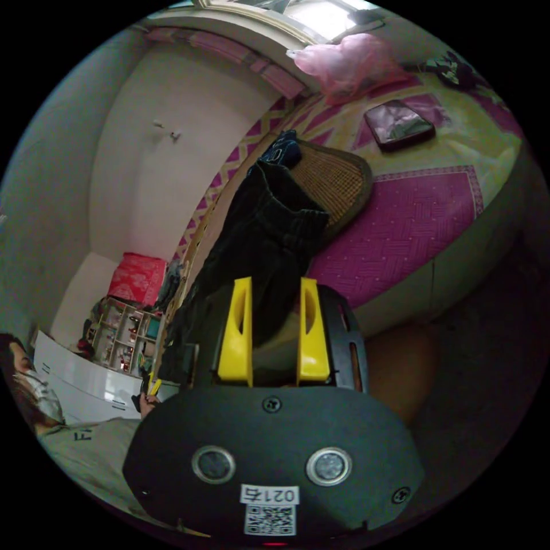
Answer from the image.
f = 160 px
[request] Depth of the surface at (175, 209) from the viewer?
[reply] 249 centimeters.
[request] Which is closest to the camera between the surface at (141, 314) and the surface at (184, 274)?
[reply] The surface at (184, 274).
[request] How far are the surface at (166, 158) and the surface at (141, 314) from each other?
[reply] 323 centimeters.
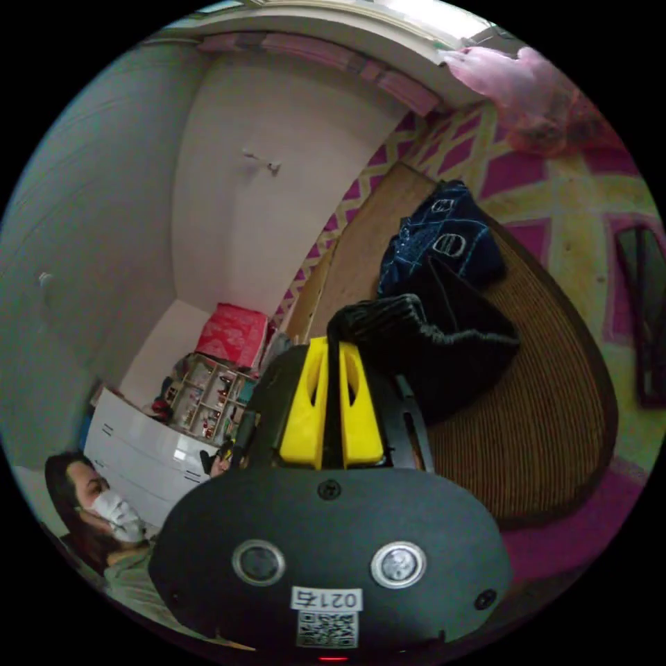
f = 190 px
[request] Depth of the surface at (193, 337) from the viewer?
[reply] 350 centimeters.
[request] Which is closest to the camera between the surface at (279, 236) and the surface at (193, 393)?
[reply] The surface at (279, 236).
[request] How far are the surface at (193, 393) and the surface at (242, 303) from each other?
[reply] 208 centimeters.
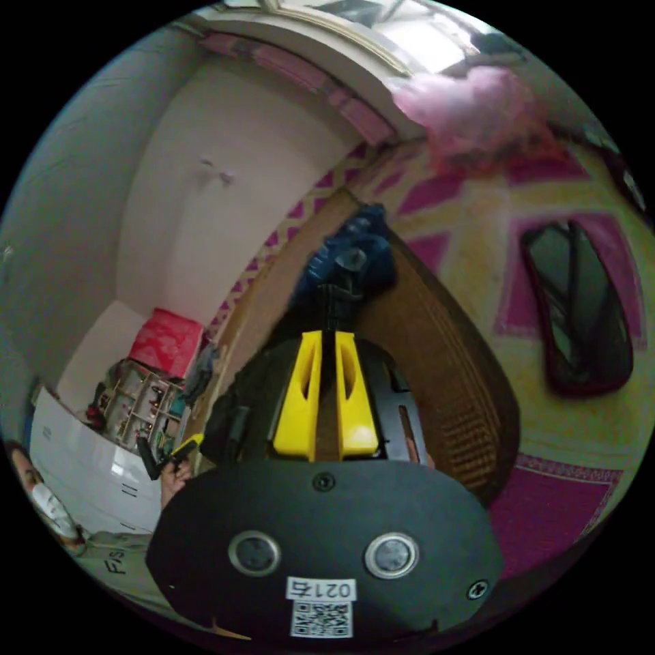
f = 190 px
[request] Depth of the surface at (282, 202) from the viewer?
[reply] 197 centimeters.
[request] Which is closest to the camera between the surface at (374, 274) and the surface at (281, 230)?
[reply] The surface at (374, 274).
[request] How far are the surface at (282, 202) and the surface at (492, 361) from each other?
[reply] 251 centimeters.
